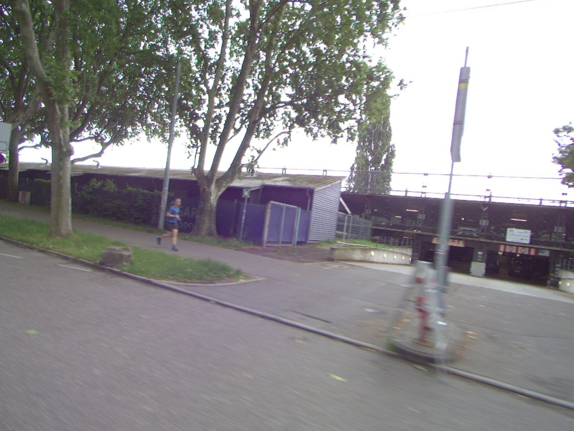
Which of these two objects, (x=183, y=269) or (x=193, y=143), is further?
(x=193, y=143)

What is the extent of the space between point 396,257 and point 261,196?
447 inches

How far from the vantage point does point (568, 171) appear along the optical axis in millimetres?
18481

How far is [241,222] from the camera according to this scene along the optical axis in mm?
18425

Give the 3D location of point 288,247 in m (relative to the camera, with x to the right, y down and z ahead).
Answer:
(0.08, 1.71, 19.51)

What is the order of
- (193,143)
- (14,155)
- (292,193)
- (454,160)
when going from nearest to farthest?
(454,160), (193,143), (292,193), (14,155)

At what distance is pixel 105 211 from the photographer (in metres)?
24.3

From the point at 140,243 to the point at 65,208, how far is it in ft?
9.91

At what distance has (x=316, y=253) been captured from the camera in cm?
1813

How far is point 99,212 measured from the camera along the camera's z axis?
2418cm

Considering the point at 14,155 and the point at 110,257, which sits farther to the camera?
the point at 14,155

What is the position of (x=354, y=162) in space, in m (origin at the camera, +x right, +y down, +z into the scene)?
(12.75, -9.62, 68.09)

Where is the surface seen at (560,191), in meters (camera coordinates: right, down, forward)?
(20.74, -1.72, 27.53)

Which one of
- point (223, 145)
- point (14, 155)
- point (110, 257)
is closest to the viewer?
point (110, 257)

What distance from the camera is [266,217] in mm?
17659

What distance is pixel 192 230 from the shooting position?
790 inches

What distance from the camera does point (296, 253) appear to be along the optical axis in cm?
1678

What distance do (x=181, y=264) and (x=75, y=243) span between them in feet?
14.0

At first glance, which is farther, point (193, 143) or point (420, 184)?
point (420, 184)

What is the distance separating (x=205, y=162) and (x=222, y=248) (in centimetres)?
540

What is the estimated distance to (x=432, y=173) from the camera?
32.0 m

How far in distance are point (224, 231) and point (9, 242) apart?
9546 millimetres

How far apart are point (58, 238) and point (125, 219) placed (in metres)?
11.3
